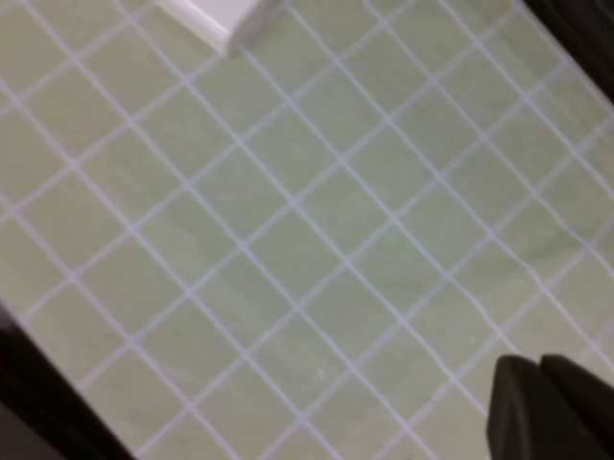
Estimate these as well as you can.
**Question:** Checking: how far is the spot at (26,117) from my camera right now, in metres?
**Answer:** That's 0.331 m.

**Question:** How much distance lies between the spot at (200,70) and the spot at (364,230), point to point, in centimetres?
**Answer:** Estimated: 13.8 cm.

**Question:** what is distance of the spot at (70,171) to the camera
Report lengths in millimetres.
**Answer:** Maybe 331 mm.

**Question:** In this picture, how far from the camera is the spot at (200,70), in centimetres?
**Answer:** Roughly 35.2 cm.

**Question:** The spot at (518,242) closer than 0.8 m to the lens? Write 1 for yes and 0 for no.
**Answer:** 1

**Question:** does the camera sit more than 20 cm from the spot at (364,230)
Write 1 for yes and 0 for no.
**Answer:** 1

